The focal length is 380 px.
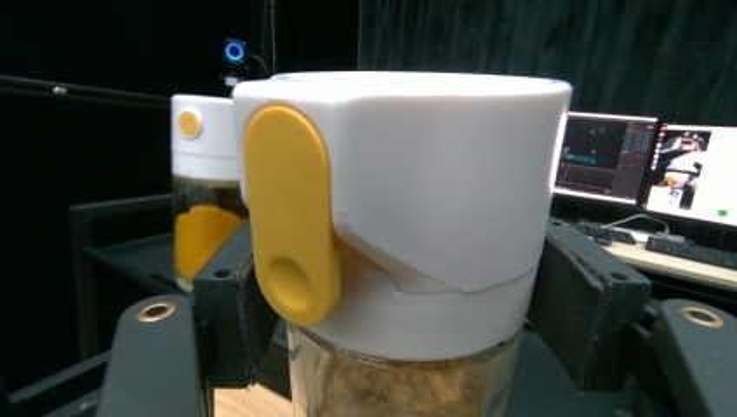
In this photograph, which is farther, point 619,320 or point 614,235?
point 614,235

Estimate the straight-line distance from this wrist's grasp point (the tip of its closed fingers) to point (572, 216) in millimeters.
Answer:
2176

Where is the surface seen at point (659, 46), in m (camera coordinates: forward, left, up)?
(1.833, -1.425, 0.793)

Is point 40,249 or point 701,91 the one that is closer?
point 40,249

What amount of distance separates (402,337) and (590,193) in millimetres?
2132

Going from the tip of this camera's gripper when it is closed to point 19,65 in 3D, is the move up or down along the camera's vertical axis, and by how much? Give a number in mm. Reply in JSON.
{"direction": "up", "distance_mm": 309}

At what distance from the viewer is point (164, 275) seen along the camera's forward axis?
0.811 feet

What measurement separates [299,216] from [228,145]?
0.171 metres

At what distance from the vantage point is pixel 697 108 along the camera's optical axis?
1.782 meters

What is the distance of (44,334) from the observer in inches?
36.80

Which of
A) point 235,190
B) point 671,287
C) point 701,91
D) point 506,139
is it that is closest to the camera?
point 506,139

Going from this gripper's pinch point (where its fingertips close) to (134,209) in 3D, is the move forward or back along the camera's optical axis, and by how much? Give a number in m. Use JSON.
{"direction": "forward", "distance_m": 0.185}

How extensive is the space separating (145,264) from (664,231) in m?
2.161

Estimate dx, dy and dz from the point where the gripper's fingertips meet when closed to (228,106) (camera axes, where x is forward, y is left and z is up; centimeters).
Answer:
(9.3, 8.5, 6.2)

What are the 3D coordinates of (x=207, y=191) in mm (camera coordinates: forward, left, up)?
(215, 91, 9)

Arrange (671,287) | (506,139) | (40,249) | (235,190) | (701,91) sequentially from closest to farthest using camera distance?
(506,139) < (235,190) < (40,249) < (671,287) < (701,91)

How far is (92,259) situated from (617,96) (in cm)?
233.0

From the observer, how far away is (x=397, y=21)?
2510mm

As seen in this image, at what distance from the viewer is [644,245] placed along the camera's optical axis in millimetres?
1570

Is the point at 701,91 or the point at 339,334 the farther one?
the point at 701,91

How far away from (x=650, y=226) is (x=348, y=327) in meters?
2.188

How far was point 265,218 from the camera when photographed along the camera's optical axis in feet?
0.199

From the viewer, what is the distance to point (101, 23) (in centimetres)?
90.9

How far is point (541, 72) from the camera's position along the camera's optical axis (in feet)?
7.000

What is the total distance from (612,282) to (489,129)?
0.039 meters

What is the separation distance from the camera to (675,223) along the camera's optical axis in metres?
1.751

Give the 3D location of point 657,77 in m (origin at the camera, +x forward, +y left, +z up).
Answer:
(1.852, -1.432, 0.647)
